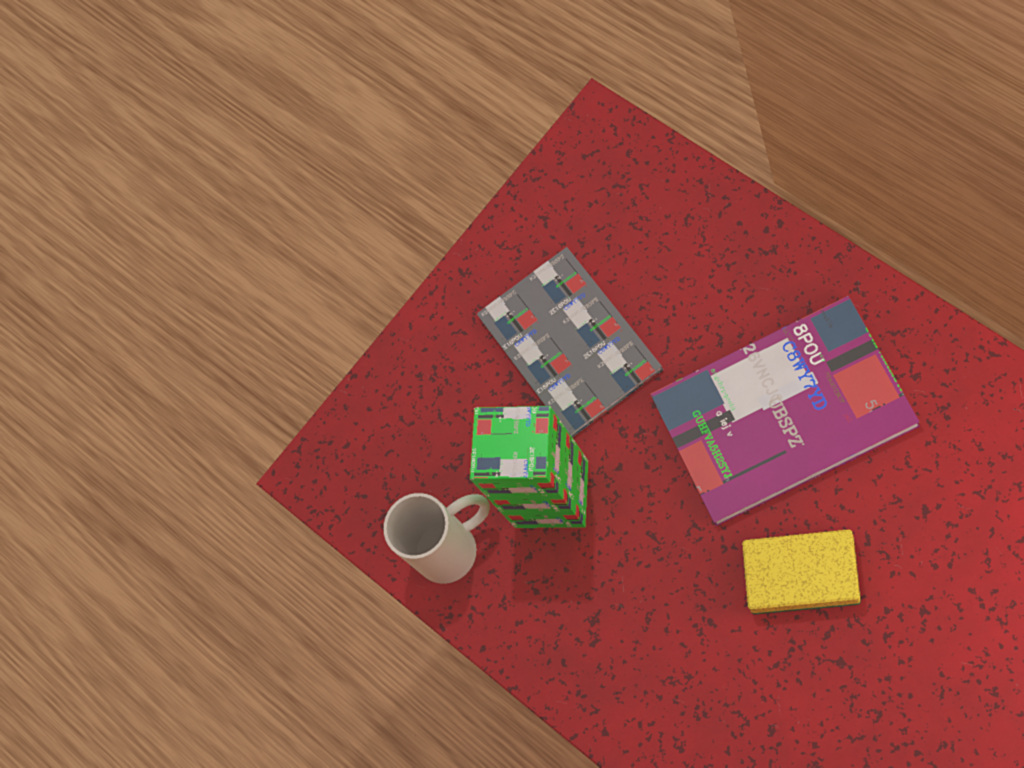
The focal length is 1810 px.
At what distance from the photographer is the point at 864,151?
2.33 m

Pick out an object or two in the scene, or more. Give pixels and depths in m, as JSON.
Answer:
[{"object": "sponge", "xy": [801, 572], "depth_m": 1.758}, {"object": "mug", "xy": [426, 528], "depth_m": 1.887}]

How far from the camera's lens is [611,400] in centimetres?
188.2

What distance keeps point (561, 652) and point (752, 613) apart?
7.70 inches

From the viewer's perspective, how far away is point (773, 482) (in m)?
1.81

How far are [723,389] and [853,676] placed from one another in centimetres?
31.8

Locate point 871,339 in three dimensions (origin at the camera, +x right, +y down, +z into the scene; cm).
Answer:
(36.4, -4.5, 183.2)

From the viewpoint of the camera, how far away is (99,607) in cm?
272.3

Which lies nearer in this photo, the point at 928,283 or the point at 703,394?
the point at 703,394

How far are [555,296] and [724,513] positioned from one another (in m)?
0.31

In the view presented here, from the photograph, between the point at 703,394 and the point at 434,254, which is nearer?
the point at 703,394

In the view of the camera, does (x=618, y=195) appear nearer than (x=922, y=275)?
Yes

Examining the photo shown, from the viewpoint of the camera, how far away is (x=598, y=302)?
1.92 m

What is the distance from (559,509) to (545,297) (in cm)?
26.1

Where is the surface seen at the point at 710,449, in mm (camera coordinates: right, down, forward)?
(201, 66, 1835)

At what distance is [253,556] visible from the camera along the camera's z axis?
2690mm

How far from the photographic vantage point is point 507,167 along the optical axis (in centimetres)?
280.5

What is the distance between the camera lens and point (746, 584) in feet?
5.80
